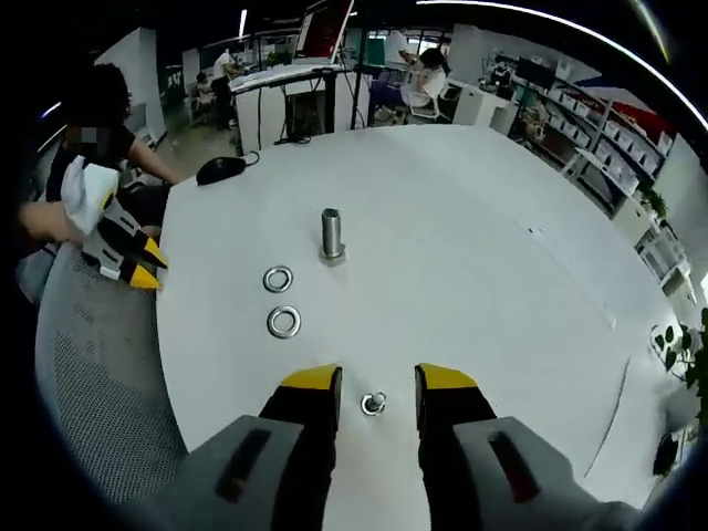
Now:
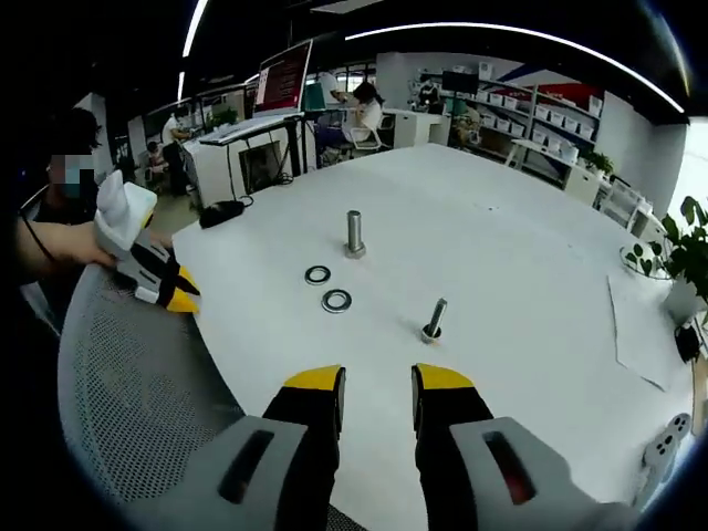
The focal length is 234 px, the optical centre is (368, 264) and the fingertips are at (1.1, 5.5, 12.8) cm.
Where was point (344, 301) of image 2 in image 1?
[291, 325]
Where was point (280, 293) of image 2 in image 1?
[234, 291]
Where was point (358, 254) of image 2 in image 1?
[335, 262]
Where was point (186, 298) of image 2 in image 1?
[147, 275]
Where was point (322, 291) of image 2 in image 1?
[274, 303]
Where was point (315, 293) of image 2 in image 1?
[267, 303]
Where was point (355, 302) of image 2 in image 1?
[302, 328]
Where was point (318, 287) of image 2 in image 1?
[273, 294]
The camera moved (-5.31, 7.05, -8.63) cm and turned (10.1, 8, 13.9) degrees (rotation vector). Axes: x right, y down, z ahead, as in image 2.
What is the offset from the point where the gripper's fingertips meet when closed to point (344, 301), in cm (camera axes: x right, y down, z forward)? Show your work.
Same point in image 1: (291, 325)
Lens distortion: small
With the camera's turn undone = (291, 325) rotated by (-10.1, -8, -13.9) degrees = (271, 400)
Parallax in y = 400 - 301 = 99 px
Pixels from centre = 400 - 264 = 136 px
Depth = (focal length * move down - pixels from centre * move ahead) / parallax = (234 * 7.05 - 136 * (-8.63)) / 99 = (1649.7 - (-1173.68)) / 99 = 2823.38 / 99 = 28.5 cm
Right of the camera = (x - centre x) * depth / focal length = (344 - 368) * 28.5 / 234 = -2.9 cm
Down from the camera = (y - centre y) * depth / focal length = (301 - 264) * 28.5 / 234 = 4.5 cm
From the fingertips = (right, down, depth) - fingertips = (-2.9, 4.5, 28.5) - (1.1, 5.5, 12.8) = (-4.0, -1.0, 15.7) cm
Between the fingers? no
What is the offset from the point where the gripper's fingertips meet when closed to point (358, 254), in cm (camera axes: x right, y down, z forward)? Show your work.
Same point in image 1: (335, 262)
Lens distortion: small
With the camera's turn undone = (335, 262) rotated by (-10.1, -8, -13.9) degrees = (306, 316)
Parallax in y = 316 - 254 = 62 px
Pixels from centre = 316 - 264 = 52 px
Depth = (focal length * move down - pixels from centre * move ahead) / parallax = (234 * 7.05 - 52 * (-8.63)) / 62 = (1649.7 - (-448.76)) / 62 = 2098.46 / 62 = 33.8 cm
Right of the camera ~ -1.4 cm
Down from the camera ~ -1.3 cm
From the fingertips = (right, down, depth) - fingertips = (-1.4, -1.3, 33.8) - (1.1, 5.5, 12.8) = (-2.5, -6.8, 21.0) cm
Between the fingers? no
